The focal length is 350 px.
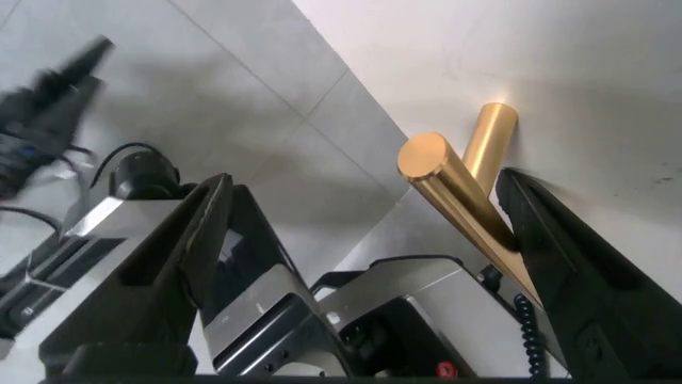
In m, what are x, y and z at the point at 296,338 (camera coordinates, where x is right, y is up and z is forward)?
(-0.057, -0.198, 0.470)

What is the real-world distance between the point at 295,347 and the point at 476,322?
1.272 feet

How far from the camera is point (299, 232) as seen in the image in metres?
0.832

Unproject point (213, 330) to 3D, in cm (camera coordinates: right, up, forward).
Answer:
(-17.8, -19.8, 49.7)

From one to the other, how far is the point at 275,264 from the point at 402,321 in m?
0.287

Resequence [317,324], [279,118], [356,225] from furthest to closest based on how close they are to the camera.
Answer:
[356,225] → [279,118] → [317,324]

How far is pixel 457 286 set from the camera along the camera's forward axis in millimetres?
712

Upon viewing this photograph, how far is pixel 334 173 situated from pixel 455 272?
329 millimetres

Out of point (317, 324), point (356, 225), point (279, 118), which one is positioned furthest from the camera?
point (356, 225)

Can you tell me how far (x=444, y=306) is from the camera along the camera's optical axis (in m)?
0.710

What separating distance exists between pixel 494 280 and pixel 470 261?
0.089m

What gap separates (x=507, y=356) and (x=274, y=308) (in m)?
0.437

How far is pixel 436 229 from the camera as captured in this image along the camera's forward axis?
811mm

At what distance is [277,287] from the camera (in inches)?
19.43

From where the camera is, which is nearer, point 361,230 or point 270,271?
point 270,271

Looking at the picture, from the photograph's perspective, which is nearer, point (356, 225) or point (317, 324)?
point (317, 324)

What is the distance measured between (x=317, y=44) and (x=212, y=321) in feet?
1.561

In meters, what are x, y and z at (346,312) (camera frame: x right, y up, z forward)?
(0.015, -0.243, 0.703)

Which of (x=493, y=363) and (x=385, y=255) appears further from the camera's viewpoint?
(x=385, y=255)

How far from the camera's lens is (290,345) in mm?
469

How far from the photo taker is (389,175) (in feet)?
2.750

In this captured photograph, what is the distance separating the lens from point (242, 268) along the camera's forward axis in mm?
540

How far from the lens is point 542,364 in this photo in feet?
1.881
